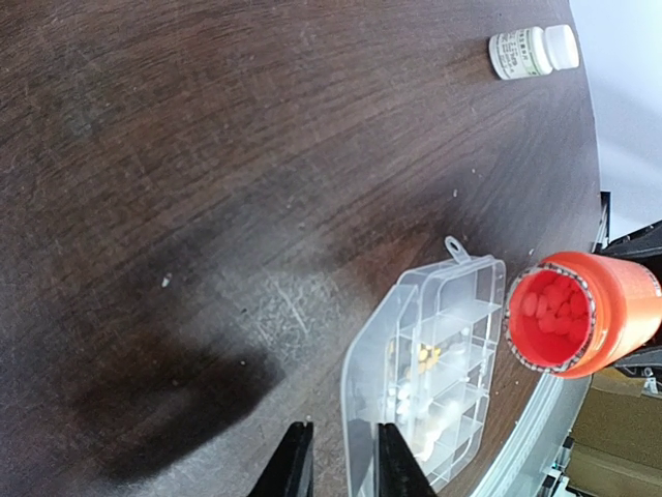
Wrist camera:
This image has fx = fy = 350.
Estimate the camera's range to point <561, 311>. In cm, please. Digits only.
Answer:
10.8
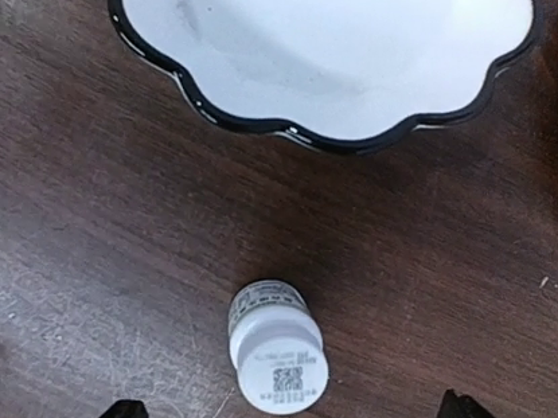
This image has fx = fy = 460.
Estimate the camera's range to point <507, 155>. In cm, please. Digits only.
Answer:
17.1
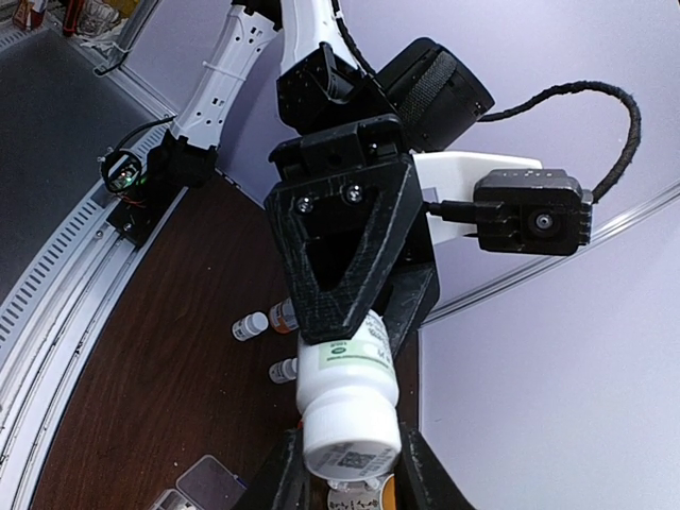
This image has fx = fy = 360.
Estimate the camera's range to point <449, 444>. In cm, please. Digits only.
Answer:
73.0
